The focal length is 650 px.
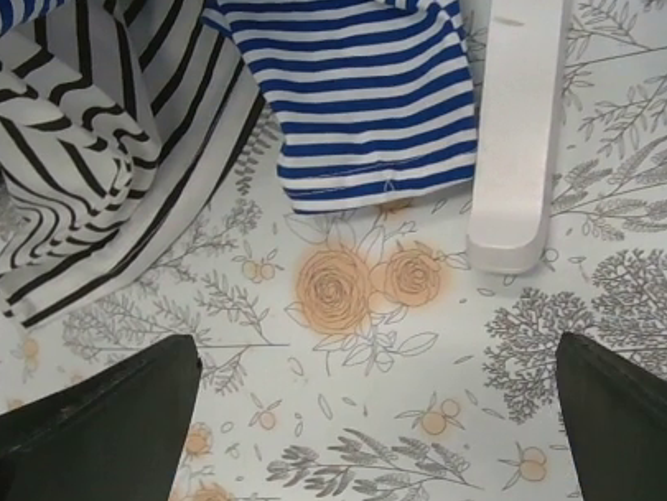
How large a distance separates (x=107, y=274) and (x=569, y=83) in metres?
0.26

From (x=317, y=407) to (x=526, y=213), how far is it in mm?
141

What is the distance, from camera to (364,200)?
10.88 inches

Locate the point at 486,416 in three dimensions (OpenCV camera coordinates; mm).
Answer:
(68, 73, 279)

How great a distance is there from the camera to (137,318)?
0.37m

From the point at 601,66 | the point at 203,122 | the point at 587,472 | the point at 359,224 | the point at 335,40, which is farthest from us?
the point at 203,122

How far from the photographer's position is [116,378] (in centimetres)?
11.4

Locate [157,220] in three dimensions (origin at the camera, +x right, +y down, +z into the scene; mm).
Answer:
(-91, -16, 343)

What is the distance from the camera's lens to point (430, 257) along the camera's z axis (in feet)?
0.95

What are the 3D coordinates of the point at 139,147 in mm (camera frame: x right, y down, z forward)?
(-90, -48, 310)

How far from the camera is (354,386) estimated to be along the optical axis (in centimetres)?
30.8

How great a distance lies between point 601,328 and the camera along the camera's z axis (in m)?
0.26

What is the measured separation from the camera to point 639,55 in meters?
0.25

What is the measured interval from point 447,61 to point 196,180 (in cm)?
14.6

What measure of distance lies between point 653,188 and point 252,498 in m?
0.24

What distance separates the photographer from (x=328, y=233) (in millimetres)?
313

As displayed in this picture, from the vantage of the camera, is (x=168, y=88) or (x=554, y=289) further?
(x=168, y=88)

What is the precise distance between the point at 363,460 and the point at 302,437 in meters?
0.03

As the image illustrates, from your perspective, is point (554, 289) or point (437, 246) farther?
point (437, 246)

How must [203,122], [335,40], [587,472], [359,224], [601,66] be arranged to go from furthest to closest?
[203,122] → [359,224] → [335,40] → [601,66] → [587,472]

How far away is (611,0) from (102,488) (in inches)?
9.92

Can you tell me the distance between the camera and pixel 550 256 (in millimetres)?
266

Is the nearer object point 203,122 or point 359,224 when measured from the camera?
point 359,224
